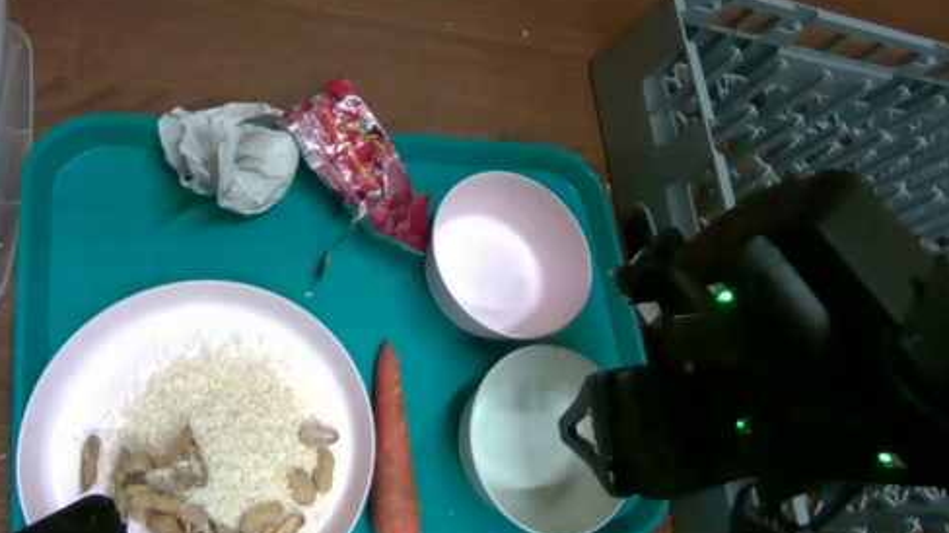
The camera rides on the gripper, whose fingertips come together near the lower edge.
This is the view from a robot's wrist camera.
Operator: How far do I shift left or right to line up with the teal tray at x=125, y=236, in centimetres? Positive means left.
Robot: +18.4
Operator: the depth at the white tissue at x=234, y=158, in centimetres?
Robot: 39.1
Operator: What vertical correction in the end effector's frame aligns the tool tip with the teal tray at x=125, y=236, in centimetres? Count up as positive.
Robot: -5.7
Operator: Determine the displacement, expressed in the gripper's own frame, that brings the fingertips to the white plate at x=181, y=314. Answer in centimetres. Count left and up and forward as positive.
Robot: [+14.3, -9.3, +25.7]
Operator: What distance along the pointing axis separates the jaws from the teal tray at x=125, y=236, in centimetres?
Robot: 29.1
